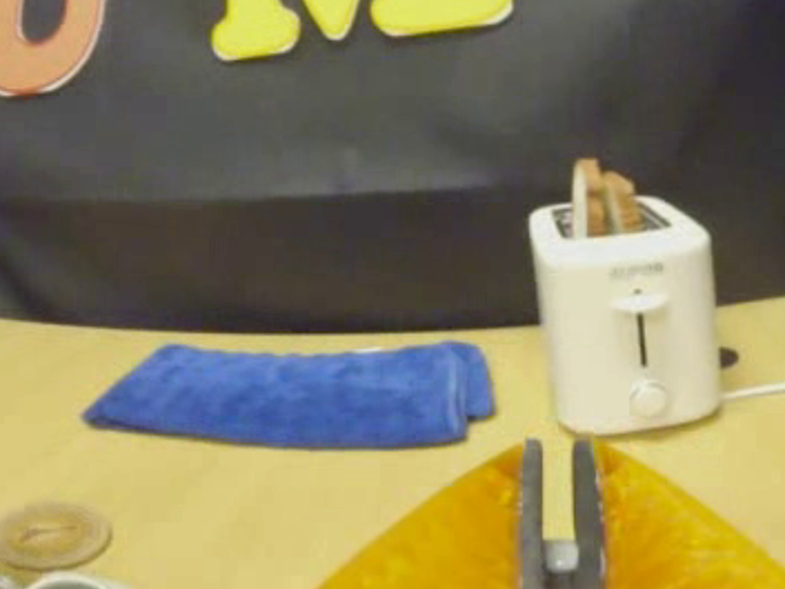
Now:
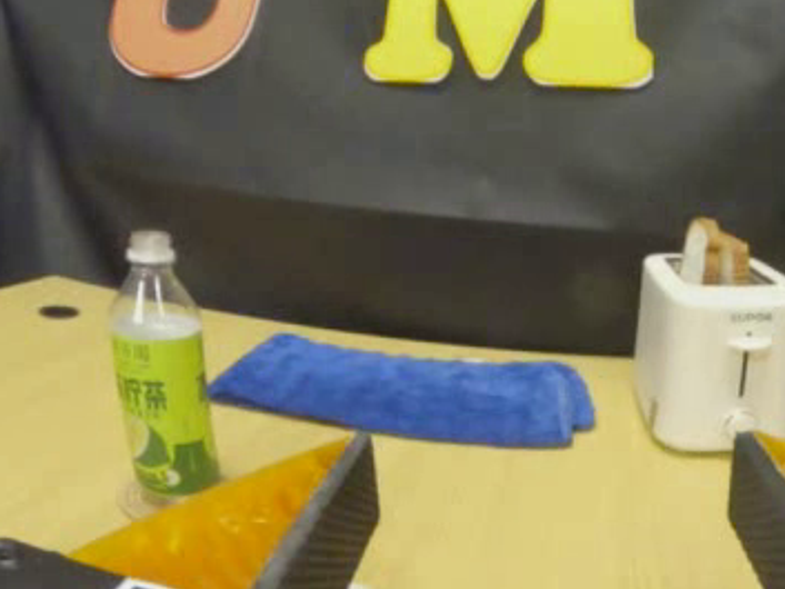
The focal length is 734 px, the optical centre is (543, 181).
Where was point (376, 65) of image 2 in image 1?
[225, 43]
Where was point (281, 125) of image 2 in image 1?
[143, 124]
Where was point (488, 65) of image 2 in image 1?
[336, 24]
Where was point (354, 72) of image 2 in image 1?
[205, 54]
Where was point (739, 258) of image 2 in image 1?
[627, 202]
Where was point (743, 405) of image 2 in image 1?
[648, 375]
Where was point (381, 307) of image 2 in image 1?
[275, 302]
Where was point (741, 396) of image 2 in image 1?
[644, 364]
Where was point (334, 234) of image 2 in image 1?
[213, 230]
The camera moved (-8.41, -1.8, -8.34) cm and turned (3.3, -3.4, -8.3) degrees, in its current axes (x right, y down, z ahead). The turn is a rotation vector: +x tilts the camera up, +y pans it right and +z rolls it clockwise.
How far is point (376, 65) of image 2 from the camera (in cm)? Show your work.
In image 1: (225, 43)
Lens distortion: too large to triangulate
Depth ≈ 88.8 cm
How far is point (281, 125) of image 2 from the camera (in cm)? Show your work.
In image 1: (143, 124)
Lens distortion: too large to triangulate
Depth ≈ 90.9 cm
